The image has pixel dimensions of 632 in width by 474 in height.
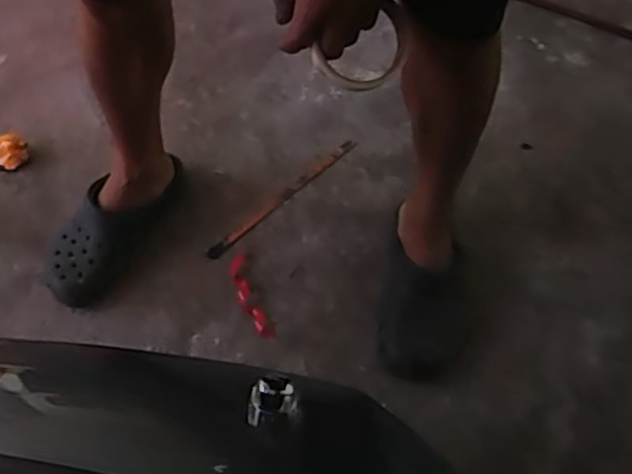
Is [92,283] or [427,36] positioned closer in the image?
[427,36]

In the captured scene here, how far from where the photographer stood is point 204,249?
0.981 m

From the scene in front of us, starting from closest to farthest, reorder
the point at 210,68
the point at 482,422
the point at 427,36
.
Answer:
the point at 427,36
the point at 482,422
the point at 210,68

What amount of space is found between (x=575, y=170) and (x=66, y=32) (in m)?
0.968

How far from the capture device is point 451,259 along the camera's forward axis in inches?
37.74

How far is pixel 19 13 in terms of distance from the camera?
4.030 ft

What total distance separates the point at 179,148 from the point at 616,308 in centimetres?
79.8

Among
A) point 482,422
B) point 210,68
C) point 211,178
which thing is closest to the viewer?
point 482,422

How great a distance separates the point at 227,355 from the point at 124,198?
267mm

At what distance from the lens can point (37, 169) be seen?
105.3 cm

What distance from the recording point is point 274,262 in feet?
3.272

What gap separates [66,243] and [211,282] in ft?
0.722

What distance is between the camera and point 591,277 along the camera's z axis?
123.6cm

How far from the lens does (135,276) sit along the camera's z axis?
953 millimetres

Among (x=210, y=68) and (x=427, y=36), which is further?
(x=210, y=68)

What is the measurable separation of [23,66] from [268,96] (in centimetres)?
45.7

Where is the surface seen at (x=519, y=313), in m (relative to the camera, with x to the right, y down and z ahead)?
(0.309, 0.116, 1.022)

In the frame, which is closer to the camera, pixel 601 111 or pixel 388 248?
pixel 388 248

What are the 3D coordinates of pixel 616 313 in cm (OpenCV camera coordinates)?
(51.4, 13.0, 115.4)

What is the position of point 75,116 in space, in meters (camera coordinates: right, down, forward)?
(-0.423, -0.212, 1.114)

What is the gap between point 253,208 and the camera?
1010 millimetres

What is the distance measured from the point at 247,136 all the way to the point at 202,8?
0.359 m

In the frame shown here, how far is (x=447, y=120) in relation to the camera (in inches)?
27.94
